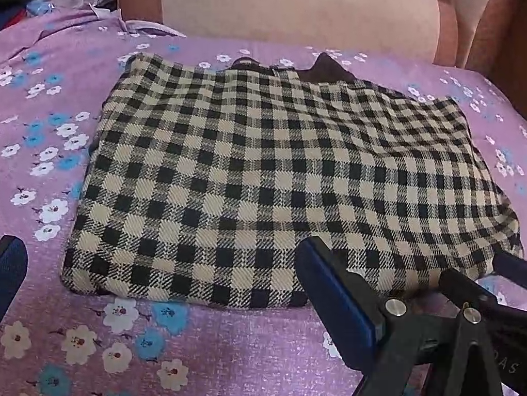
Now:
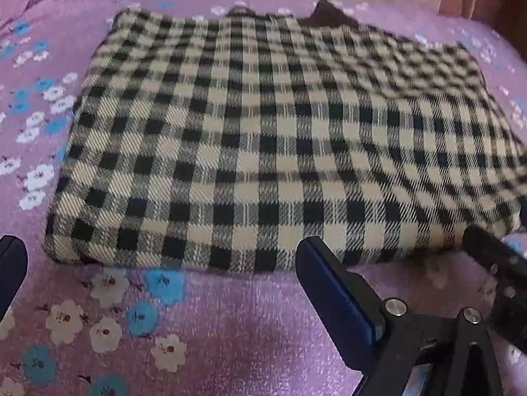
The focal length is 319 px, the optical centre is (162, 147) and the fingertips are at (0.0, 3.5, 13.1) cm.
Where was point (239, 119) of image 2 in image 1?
[242, 171]
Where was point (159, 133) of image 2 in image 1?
[170, 181]
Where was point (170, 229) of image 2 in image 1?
[177, 268]
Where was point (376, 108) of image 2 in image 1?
[365, 165]
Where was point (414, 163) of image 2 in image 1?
[396, 215]
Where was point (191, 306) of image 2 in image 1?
[193, 335]
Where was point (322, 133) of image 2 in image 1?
[315, 187]
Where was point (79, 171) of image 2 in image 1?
[96, 211]
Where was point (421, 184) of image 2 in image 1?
[401, 233]
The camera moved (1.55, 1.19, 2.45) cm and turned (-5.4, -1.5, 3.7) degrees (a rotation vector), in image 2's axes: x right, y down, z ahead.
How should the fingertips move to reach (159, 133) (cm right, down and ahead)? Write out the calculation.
Same point in image 1: (170, 181)
Lens distortion: small
With the camera's turn undone = (170, 181) rotated by (5.4, 1.5, -3.7) degrees = (179, 150)
Parallax in x = 179 − 159 = 20 px
Pixels from centre = 179 − 162 = 17 px
Depth = (focal length × move right − pixels from centre × move ahead) ÷ parallax = (319 × 1.55 − 17 × 2.45) ÷ 20 = (494.45 − 41.65) ÷ 20 = 452.8 ÷ 20 = 22.6 cm
Right of the camera = (x − centre x) × depth ÷ focal length = (159 − 162) × 22.6 ÷ 319 = -0.2 cm
Down from the camera = (y − centre y) × depth ÷ focal length = (133 − 147) × 22.6 ÷ 319 = -1.0 cm
Offset = (right, down, depth) − fingertips = (-0.2, -1.0, 22.6) − (0.0, 3.5, 13.1) = (-0.2, -4.5, 9.5) cm
Between the fingers? no
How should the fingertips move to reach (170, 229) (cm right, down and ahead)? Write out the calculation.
Same point in image 1: (177, 268)
Lens distortion: too large to triangulate
Estimated depth ≈ 18.4 cm
Right of the camera = (x − centre x) × depth ÷ focal length = (170 − 162) × 18.4 ÷ 319 = 0.5 cm
Down from the camera = (y − centre y) × depth ÷ focal length = (229 − 147) × 18.4 ÷ 319 = 4.7 cm
Offset = (right, down, depth) − fingertips = (0.5, 4.7, 18.4) − (0.0, 3.5, 13.1) = (0.5, 1.2, 5.3) cm
Between the fingers? no
